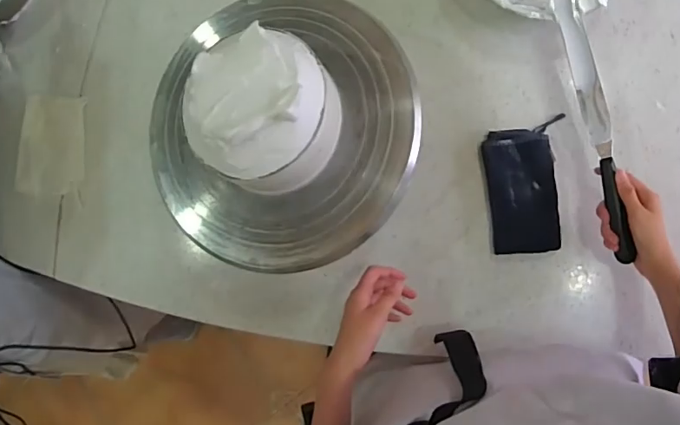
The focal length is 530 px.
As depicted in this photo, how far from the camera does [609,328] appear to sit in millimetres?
585

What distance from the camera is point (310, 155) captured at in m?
0.49

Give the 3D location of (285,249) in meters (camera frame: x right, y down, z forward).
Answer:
(-0.055, 0.038, 0.537)

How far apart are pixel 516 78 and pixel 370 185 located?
0.852 ft

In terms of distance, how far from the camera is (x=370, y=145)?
1.711ft

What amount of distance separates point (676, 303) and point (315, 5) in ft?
1.64

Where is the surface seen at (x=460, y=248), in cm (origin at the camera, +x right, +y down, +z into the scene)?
(14.3, 4.5, 63.2)

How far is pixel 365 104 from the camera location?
526mm

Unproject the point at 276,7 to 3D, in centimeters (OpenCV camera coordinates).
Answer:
(-7.8, -22.0, 56.1)

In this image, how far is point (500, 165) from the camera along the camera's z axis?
0.61 metres

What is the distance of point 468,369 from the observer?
0.48 meters

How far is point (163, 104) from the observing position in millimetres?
577

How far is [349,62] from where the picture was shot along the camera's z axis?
530 millimetres

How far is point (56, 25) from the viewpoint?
830 mm
